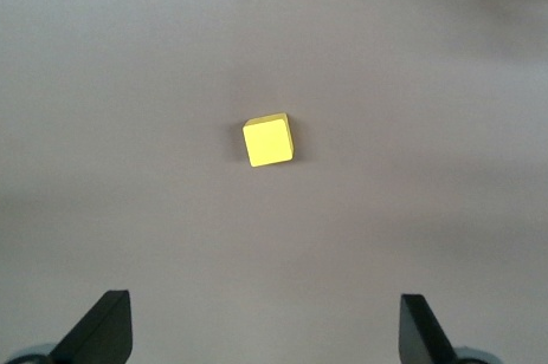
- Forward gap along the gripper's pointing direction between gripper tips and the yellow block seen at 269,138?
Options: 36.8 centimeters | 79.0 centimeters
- 36.8 centimeters
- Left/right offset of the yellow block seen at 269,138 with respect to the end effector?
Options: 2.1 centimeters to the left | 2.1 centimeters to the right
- 2.1 centimeters to the left
